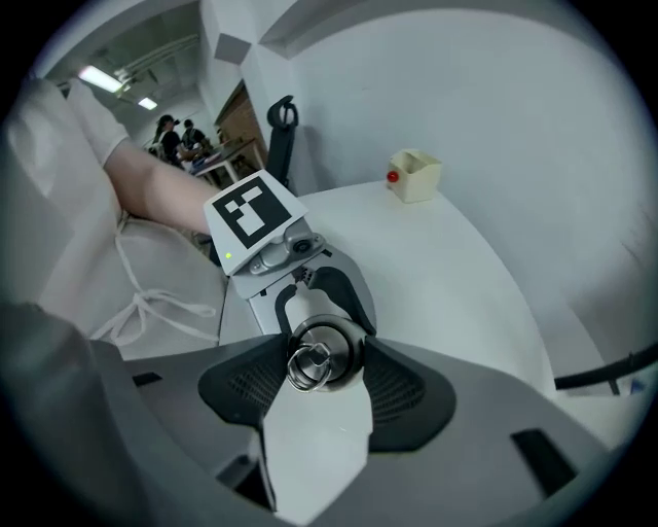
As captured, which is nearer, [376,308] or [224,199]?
[224,199]

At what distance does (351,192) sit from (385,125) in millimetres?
408

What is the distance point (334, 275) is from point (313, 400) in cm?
18.6

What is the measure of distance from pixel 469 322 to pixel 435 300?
0.072 metres

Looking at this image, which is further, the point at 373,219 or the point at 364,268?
the point at 373,219

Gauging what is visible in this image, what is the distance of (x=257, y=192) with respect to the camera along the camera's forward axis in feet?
0.451

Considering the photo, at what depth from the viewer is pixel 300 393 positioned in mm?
186

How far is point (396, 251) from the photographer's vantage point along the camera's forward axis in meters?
0.302

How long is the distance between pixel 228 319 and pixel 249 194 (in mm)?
256

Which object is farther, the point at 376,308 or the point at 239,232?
the point at 376,308

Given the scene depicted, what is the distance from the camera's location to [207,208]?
0.382 ft

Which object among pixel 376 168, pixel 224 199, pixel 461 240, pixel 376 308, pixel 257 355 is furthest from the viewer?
pixel 376 168

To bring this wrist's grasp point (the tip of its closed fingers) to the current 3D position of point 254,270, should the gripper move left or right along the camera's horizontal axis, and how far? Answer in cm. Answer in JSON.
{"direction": "left", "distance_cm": 6.6}

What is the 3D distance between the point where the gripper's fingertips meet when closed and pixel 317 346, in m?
0.022

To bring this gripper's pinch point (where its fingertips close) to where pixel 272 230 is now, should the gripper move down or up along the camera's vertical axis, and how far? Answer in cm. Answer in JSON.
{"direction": "up", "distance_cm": 8.2}

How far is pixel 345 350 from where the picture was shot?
0.088 metres

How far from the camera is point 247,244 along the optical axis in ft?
0.411

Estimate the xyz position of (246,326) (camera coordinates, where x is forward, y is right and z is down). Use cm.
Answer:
(25.6, -15.5, 12.2)

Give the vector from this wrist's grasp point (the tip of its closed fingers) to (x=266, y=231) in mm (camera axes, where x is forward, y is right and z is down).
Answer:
(28, -51, -81)

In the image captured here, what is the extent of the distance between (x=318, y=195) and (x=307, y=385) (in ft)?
1.576

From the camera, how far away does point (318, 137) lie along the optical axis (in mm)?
875

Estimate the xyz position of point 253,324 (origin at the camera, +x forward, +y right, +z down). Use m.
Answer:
(0.258, -0.141, 0.117)

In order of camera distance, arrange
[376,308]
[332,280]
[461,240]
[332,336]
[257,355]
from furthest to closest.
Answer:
[461,240] > [376,308] > [332,280] > [332,336] > [257,355]

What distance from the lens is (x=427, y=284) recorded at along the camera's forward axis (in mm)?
250

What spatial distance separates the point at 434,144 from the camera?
42.0 cm

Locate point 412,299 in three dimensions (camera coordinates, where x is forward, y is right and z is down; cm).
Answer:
(24.1, 14.0, 6.4)

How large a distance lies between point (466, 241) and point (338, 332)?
1.217ft
